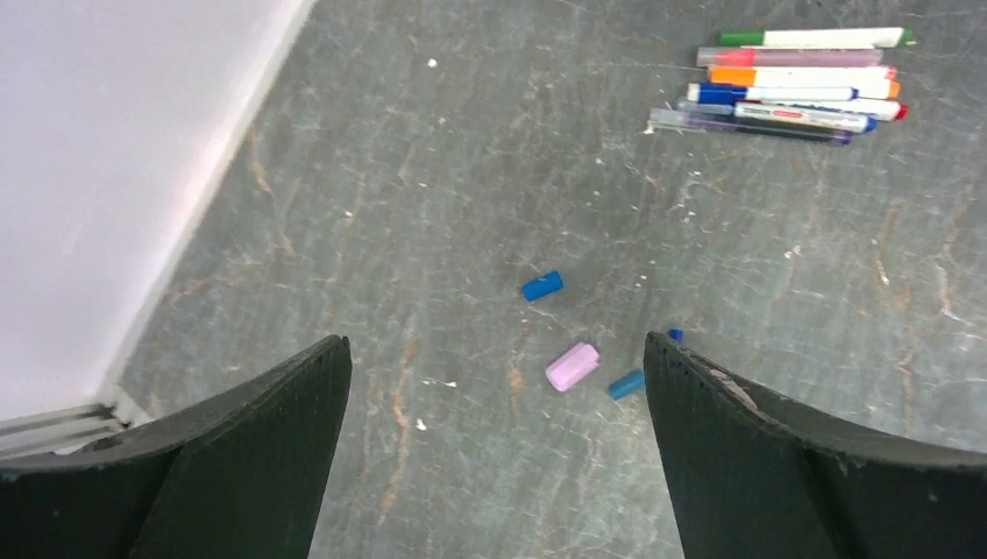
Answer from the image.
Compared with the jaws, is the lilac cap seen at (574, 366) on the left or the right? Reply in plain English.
Right, that's it.
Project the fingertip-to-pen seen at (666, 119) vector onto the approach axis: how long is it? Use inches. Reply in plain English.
10.5 inches from the fingertips.
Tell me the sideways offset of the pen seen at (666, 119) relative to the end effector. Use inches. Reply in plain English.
5.2 inches to the right or so.
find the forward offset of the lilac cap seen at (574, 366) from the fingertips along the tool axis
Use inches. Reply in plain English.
Approximately 4.6 inches.
